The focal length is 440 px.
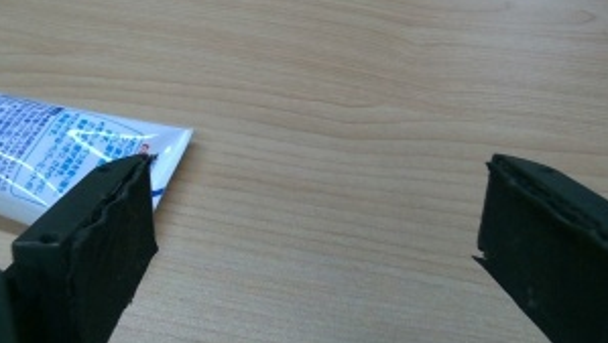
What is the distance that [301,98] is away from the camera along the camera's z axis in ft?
0.663

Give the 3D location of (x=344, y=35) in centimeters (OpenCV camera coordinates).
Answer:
(2.1, -7.1, 22.8)

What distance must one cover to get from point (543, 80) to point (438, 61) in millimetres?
49

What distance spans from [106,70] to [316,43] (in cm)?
10.6

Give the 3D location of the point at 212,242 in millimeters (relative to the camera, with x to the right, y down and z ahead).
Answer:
(-33, 26, 160)

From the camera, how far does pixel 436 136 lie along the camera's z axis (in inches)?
7.49

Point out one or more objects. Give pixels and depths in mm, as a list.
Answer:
- tube (1, 145): 150 mm

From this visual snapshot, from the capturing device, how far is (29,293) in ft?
0.207

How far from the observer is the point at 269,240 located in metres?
0.161

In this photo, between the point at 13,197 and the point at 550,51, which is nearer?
the point at 13,197

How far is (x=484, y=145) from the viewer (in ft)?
0.616

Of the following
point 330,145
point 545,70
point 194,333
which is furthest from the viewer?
point 545,70

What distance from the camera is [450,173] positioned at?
18.0 cm

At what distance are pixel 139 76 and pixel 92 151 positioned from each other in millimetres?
63

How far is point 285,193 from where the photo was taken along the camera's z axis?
0.566ft

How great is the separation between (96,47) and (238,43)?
2.94 inches

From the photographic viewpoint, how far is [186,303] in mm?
148

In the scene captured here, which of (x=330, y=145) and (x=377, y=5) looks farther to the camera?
(x=377, y=5)
